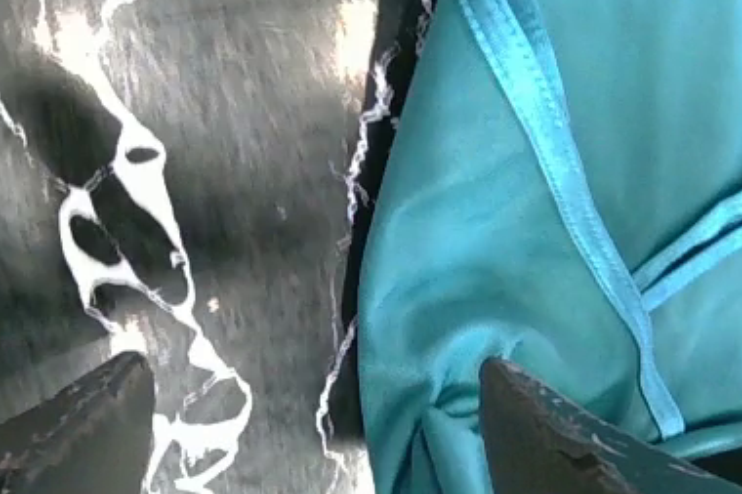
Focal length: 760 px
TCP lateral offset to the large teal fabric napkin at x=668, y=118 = right: 4.1 inches
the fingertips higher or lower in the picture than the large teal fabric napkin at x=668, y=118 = lower
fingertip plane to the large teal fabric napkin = 4.0 inches
